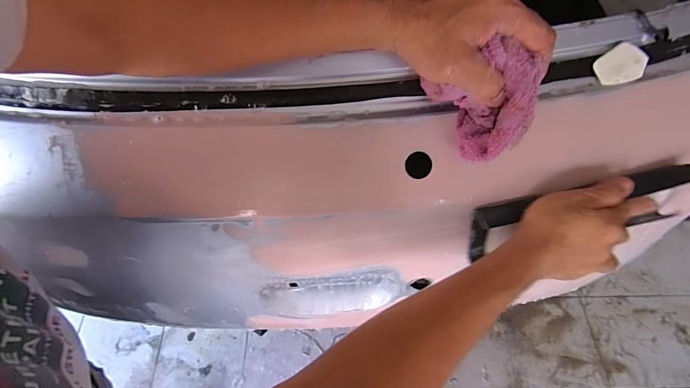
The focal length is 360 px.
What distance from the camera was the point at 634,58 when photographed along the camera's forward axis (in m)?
0.357

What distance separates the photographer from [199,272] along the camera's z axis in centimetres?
43.1

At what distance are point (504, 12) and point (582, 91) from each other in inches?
6.13

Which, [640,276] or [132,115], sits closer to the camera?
[132,115]

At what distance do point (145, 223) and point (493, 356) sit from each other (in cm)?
121.0

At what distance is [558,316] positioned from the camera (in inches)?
50.17

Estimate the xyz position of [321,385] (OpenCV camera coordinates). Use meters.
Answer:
(-0.017, 0.139, 0.262)

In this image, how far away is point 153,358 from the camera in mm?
1216

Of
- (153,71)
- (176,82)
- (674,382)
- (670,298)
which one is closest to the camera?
(153,71)

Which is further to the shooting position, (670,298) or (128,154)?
(670,298)

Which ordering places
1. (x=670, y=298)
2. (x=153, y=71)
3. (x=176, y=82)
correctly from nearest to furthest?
(x=153, y=71) → (x=176, y=82) → (x=670, y=298)

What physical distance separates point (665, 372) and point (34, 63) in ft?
5.589

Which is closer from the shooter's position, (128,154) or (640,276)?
(128,154)

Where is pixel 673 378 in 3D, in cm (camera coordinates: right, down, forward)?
(106.0, 59.4, 116.5)

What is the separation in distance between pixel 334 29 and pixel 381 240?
0.215 metres

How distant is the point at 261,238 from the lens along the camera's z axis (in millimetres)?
383

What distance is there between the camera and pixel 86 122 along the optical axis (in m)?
0.350

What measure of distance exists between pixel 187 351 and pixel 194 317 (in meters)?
0.854

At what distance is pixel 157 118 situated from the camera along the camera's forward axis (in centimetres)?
34.8

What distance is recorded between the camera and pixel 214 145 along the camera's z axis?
1.141 ft

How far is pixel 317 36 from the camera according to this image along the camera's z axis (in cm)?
29.8

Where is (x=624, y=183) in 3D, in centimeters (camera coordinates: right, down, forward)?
(27.0, -1.1, 34.9)

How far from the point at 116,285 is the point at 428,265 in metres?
0.392
